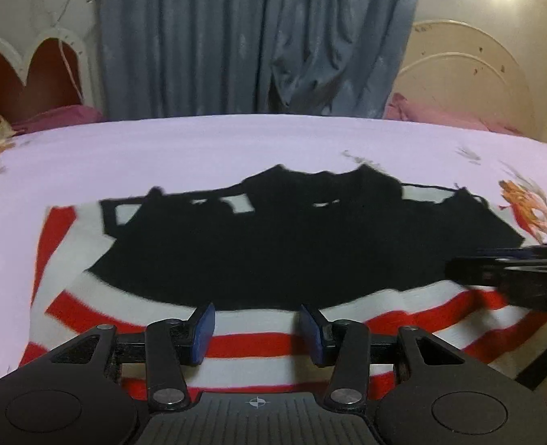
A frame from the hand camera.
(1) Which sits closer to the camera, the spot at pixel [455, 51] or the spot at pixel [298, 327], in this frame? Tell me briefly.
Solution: The spot at pixel [298, 327] is closest.
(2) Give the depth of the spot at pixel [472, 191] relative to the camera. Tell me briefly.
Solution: About 316 mm.
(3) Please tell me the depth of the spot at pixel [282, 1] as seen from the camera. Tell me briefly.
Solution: Somewhere near 1054 mm.
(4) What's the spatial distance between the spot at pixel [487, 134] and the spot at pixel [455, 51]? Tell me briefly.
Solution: Approximately 1300 mm.
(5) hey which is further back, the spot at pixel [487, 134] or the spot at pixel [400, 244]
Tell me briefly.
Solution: It's the spot at pixel [487, 134].
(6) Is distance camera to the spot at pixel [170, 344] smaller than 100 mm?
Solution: Yes.
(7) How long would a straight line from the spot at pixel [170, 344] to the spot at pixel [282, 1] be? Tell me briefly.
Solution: About 1394 mm apart.
